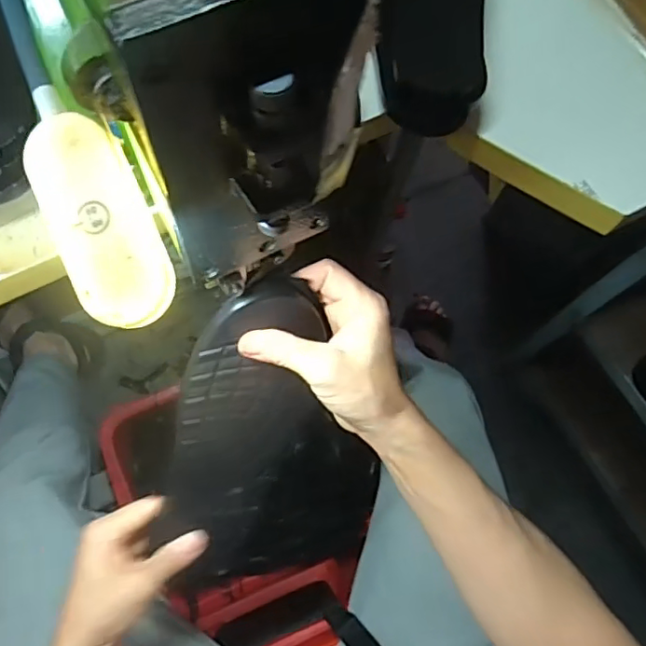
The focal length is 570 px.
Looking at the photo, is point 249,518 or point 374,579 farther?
point 249,518

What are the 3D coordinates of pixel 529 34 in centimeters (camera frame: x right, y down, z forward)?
(24.6, -35.0, 71.0)

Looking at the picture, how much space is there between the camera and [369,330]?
0.360 m

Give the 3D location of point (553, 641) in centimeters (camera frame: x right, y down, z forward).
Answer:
(14.2, 20.1, 37.1)

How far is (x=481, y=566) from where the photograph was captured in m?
0.379

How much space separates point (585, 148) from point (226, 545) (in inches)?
30.22

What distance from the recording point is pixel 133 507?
0.419 m

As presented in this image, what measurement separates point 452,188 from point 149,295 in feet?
3.964

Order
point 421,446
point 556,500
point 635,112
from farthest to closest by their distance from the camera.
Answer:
1. point 556,500
2. point 635,112
3. point 421,446

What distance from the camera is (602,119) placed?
685 mm

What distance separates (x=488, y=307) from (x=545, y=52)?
0.687 m

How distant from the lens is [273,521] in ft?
3.003

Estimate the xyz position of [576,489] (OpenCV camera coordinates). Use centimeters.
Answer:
(44.1, 29.5, 104.6)

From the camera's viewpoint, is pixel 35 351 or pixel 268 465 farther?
pixel 268 465

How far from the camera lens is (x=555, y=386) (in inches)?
39.21

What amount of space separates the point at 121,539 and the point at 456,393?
410 millimetres

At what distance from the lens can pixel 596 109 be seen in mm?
687

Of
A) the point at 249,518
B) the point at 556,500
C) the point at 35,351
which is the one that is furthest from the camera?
the point at 556,500

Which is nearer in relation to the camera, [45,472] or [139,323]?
[139,323]

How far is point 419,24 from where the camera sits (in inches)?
21.94

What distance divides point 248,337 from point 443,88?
313 mm

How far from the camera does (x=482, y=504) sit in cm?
37.9

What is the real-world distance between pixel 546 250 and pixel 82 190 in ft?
3.677
